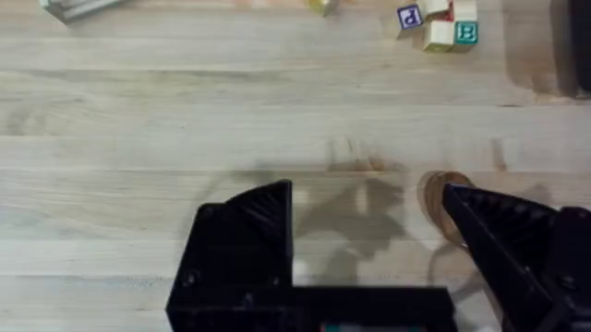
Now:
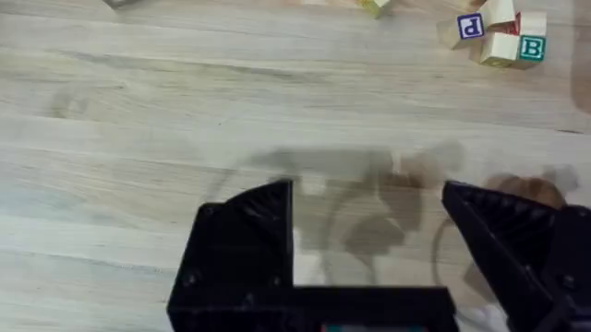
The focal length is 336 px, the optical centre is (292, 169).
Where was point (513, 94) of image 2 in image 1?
[456, 76]
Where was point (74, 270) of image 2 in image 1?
[42, 289]
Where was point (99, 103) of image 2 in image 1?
[58, 118]
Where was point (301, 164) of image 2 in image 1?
[267, 159]
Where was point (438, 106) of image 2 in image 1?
[389, 93]
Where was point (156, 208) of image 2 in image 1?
[124, 217]
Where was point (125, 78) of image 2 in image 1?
[83, 91]
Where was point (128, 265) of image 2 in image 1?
[100, 277]
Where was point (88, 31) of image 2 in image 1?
[41, 48]
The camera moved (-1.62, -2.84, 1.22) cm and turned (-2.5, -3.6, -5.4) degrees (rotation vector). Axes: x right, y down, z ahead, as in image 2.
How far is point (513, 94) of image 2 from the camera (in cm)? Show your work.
Same point in image 1: (456, 76)
Lens distortion: small
With the camera's turn undone = (456, 76) rotated by (2.5, 3.6, 5.4) degrees = (495, 74)
Shift in y = 74 - 94 = -20 px
Pixels from centre = 74 - 169 = -95 px
Depth = (focal length * move down - pixels from centre * move ahead) / shift = (336 * (-2.84) - (-95) * 1.22) / (-20) = (-954.24 - (-115.9)) / (-20) = -838.34 / (-20) = 41.9 cm
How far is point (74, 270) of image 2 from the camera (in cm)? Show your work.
Same point in image 1: (42, 289)
Lens distortion: small
With the camera's turn undone = (42, 289) rotated by (2.5, 3.6, 5.4) degrees = (67, 246)
Shift in y = 246 - 270 = -24 px
Pixels from centre = 246 - 169 = 77 px
Depth = (focal length * move down - pixels from centre * move ahead) / shift = (336 * (-2.84) - 77 * 1.22) / (-24) = (-954.24 - 93.94) / (-24) = -1048.18 / (-24) = 43.7 cm
